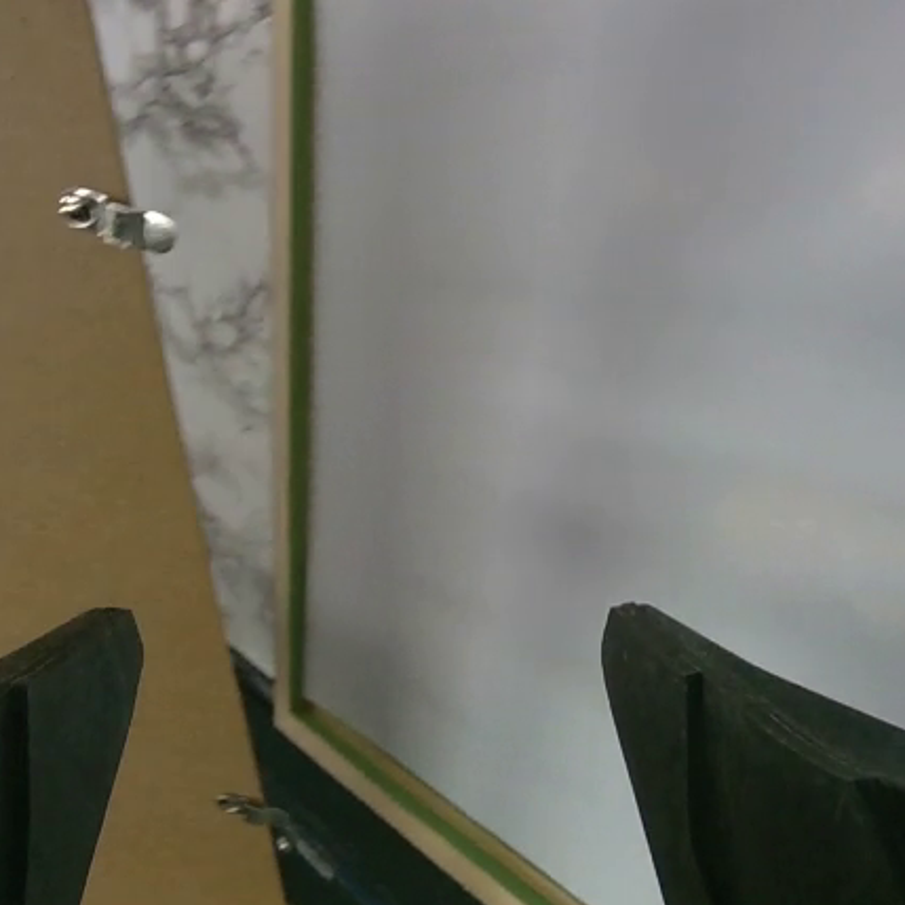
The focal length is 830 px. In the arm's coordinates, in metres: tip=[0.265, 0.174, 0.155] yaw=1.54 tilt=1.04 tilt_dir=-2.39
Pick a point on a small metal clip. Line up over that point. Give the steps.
Small metal clip: at (87, 209)
Where the gripper would land: (763, 509)
Gap right in the picture ≈ -0.056 m
Gap up in the picture ≈ 0.074 m
Picture right, in the arm's axes = (cos(yaw), sin(yaw)) = (cos(1.54), sin(1.54)) = (0.031, 1.000)
Picture up, in the arm's axes = (-sin(yaw), cos(yaw)) = (-1.000, 0.031)
Move = gap right × picture right + gap up × picture up = -0.056 × (0.031, 1.000) + 0.074 × (-1.000, 0.031) = (-0.076, -0.054) m
Target = tip + move = (0.265, 0.174) + (-0.076, -0.054) = (0.189, 0.120) m
Distance to move = √((-0.076)² + (-0.054)²) = 0.093 m
Already lined up (within 0.02 m)? 0.093 ≥ 0.02, so no
